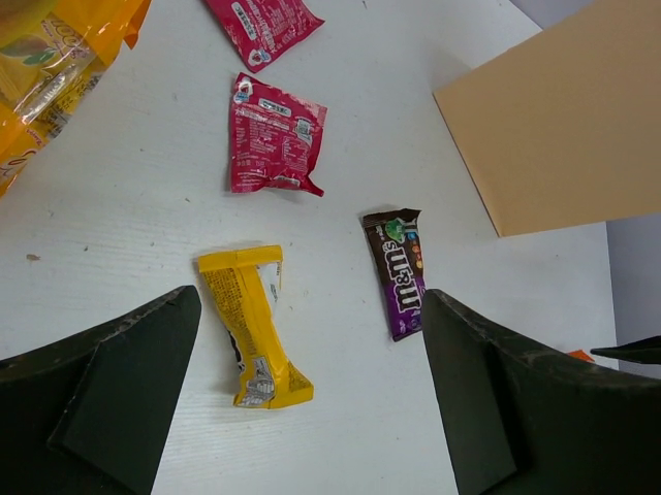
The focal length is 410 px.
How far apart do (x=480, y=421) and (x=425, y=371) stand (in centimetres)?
35.6

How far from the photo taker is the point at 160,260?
292 millimetres

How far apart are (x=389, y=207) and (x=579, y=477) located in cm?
37.7

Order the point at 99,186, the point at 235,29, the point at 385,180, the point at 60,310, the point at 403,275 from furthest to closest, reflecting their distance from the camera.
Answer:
1. the point at 385,180
2. the point at 403,275
3. the point at 235,29
4. the point at 99,186
5. the point at 60,310

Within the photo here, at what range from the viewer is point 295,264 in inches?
14.02

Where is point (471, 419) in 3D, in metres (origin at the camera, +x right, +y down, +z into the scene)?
(0.037, 0.041, 0.099)

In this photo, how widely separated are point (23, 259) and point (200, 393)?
0.146 meters

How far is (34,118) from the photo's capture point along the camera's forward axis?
0.653 ft

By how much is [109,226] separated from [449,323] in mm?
245

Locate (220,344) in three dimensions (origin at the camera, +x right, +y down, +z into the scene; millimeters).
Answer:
(-78, 71, 309)

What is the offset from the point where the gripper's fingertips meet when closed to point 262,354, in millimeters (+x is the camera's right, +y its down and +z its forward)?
(-36, 55, 133)

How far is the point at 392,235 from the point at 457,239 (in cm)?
12.1

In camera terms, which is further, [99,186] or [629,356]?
[629,356]

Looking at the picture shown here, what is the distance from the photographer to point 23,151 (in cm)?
20.0

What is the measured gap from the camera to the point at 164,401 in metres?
0.119

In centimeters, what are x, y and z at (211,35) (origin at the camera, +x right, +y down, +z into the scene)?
(-9.3, -18.0, 33.5)

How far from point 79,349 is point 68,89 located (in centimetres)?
17.9

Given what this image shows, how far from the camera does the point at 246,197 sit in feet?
1.104

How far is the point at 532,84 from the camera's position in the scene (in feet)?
1.362

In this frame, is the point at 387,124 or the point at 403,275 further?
the point at 387,124

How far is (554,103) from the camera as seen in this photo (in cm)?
41.1

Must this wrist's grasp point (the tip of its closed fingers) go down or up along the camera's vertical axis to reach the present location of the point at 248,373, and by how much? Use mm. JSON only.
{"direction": "down", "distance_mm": 74}

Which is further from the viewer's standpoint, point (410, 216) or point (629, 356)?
point (629, 356)

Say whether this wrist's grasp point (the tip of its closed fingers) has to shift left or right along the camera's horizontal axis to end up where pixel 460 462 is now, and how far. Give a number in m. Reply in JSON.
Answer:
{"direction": "right", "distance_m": 0.042}

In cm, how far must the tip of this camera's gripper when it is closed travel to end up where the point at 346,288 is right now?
23.7

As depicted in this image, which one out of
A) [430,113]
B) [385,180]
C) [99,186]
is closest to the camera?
[99,186]

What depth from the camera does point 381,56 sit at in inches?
17.77
